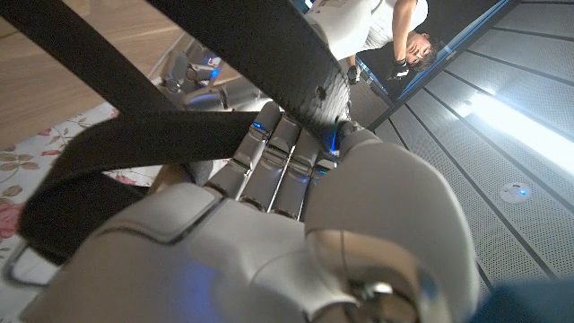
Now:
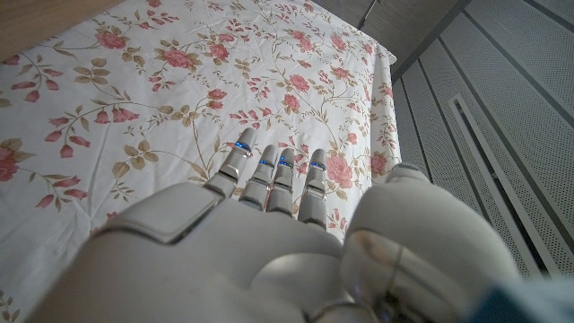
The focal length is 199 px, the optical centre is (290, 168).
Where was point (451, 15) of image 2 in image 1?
[381, 119]
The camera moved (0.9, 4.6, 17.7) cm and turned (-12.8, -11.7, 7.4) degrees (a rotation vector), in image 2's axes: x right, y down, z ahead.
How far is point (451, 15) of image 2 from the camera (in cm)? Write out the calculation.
Match in image 1: (381, 119)
Lens distortion: small, but non-square pixels can throw off triangulation
Depth by eye ≈ 161.4 cm
